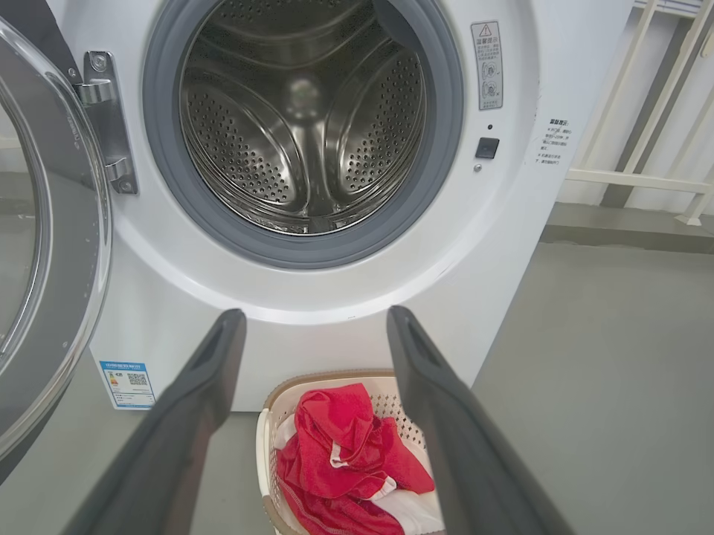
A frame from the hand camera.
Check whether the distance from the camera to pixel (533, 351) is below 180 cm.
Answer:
yep
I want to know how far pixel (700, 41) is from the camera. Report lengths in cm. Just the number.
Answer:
118.2
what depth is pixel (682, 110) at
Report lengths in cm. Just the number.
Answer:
133.9
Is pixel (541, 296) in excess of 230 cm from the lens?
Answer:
nope
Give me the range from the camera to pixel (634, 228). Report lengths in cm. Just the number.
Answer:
144.4
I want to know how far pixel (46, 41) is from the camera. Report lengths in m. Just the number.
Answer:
0.243
